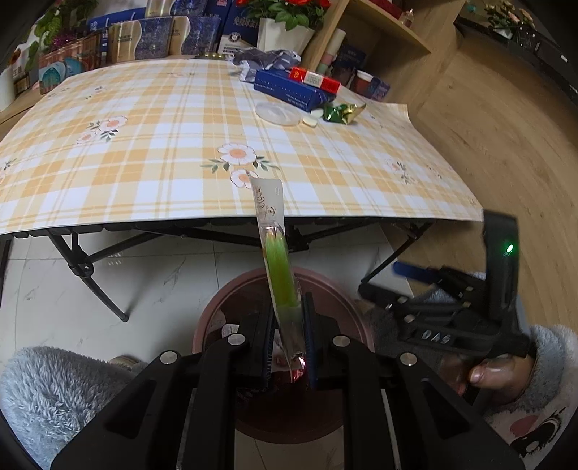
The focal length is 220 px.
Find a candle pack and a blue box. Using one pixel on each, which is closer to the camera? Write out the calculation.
Candle pack: at (278, 268), depth ≈ 10.7 cm
Blue box: at (289, 89), depth ≈ 31.4 cm
Depths: 10.7 < 31.4
Closer: candle pack
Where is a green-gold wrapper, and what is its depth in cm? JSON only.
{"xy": [341, 112], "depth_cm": 34.5}
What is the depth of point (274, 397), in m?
0.385
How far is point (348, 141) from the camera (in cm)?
32.1
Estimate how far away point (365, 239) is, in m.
0.962
